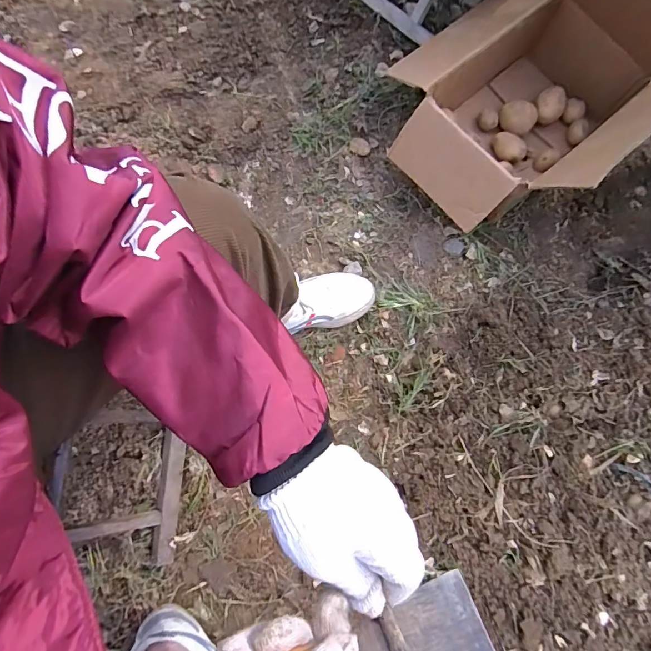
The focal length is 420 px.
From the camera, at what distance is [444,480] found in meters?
0.72

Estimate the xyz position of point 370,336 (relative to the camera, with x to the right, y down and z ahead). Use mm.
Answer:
(85, 22, 790)

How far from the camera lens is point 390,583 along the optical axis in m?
0.27

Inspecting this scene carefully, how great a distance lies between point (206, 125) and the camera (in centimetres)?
90.1

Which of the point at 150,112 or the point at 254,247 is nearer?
the point at 254,247

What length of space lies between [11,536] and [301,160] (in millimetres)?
823

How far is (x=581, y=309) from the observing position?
2.581 feet

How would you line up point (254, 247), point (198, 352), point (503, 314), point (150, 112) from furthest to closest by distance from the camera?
point (150, 112) > point (503, 314) > point (254, 247) > point (198, 352)

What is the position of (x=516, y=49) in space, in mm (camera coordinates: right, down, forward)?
(397, -570, 864)

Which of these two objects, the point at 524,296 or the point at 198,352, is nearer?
the point at 198,352

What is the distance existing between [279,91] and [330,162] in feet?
0.67

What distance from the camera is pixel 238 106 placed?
0.92 meters

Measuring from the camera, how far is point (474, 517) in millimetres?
696

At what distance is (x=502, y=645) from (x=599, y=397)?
1.431 ft

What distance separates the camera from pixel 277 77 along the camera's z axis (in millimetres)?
938

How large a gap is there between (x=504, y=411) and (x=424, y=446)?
155 mm

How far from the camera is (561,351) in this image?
753 millimetres

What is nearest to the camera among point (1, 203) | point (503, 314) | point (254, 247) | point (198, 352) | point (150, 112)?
point (1, 203)

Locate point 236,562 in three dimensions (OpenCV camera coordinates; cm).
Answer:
(-14.9, 39.7, 70.5)

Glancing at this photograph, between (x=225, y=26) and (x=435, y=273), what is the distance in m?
0.74

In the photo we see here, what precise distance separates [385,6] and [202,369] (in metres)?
1.03

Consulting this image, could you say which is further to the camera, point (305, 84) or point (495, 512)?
point (305, 84)

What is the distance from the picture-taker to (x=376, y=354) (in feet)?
2.56
